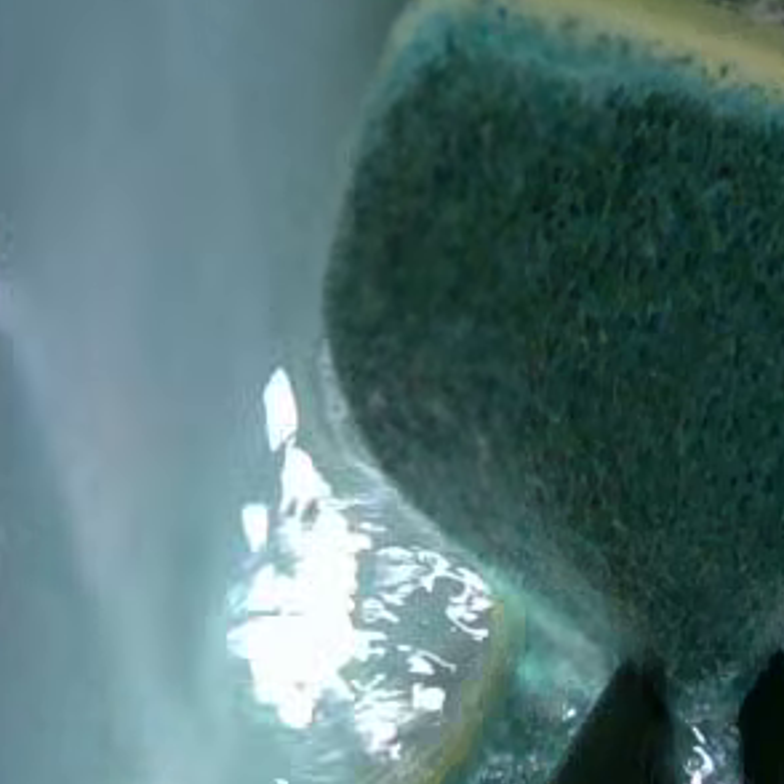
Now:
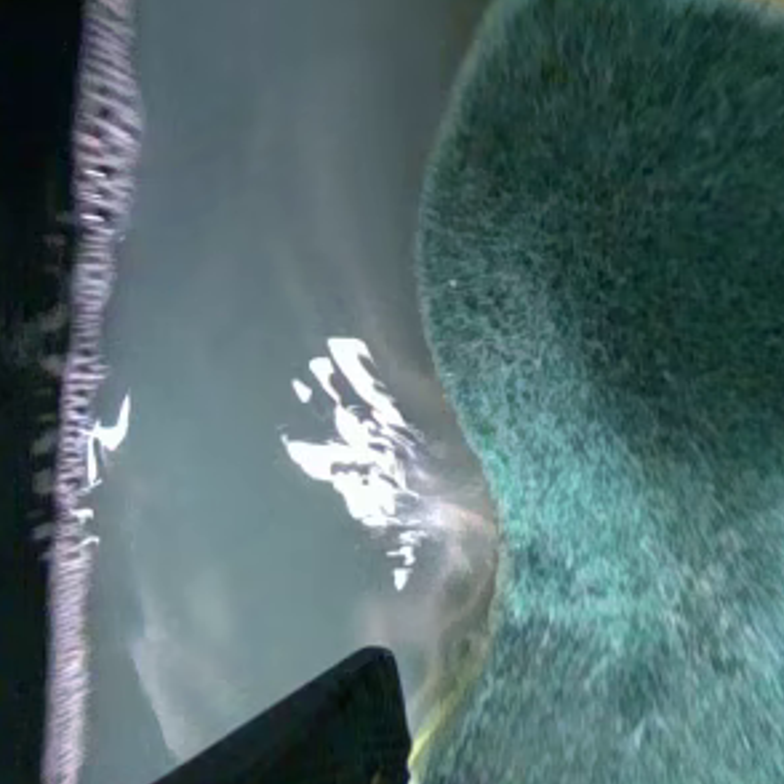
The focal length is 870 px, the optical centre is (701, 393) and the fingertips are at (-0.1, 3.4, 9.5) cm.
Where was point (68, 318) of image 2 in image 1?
out of view
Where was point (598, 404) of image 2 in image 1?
[546, 541]
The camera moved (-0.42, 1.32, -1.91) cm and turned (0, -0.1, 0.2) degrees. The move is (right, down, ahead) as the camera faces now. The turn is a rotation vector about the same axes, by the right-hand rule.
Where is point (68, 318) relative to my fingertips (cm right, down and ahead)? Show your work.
Match in image 1: out of view, so can't triangulate
Depth by eye ≈ 10.7 cm
Right of the camera = (x − centre x) × depth / focal length = (68 − 701) × 10.7 / 870 = -7.8 cm
Down from the camera = (y − centre y) × depth / focal length = (318 − 393) × 10.7 / 870 = -0.9 cm
From the fingertips = (right, down, depth) − fingertips = (-7.8, -0.9, 10.7) − (-0.1, 3.4, 9.5) = (-7.7, -4.3, 1.2) cm
Would closing now pinch that exact spot? no
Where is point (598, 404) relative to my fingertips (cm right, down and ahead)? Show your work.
Match in image 1: (546, 541)
Lens distortion: small
Without the rotation = (546, 541) rotated by (0, 0.1, -0.2) degrees = (548, 541)
Shift in y = 541 − 404 = 137 px
Pixels from centre = 541 − 393 = 148 px
Depth = (focal length × move down − pixels from centre × move ahead) / shift = (870 × 1.32 − 148 × (-1.91)) / 137 = (1148.4 − (-282.68)) / 137 = 1431.08 / 137 = 10.4 cm
Right of the camera = (x − centre x) × depth / focal length = (598 − 701) × 10.4 / 870 = -1.2 cm
Down from the camera = (y − centre y) × depth / focal length = (404 − 393) × 10.4 / 870 = 0.1 cm
From the fingertips = (right, down, depth) − fingertips = (-1.2, 0.1, 10.4) − (-0.1, 3.4, 9.5) = (-1.1, -3.3, 0.9) cm
Would closing now pinch that exact spot? no
